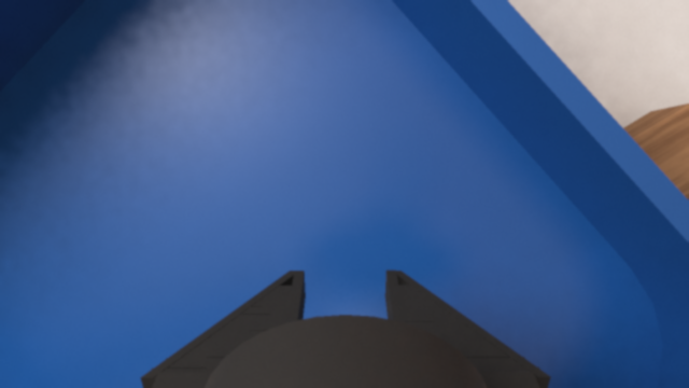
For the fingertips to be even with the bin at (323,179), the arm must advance 0.057 meters.
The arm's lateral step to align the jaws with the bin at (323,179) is 0.009 meters left.
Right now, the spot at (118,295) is 0.124 meters from the gripper tips.
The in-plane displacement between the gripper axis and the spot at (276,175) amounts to 0.030 meters left and 0.012 meters up.
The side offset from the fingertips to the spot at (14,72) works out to 0.153 meters left.
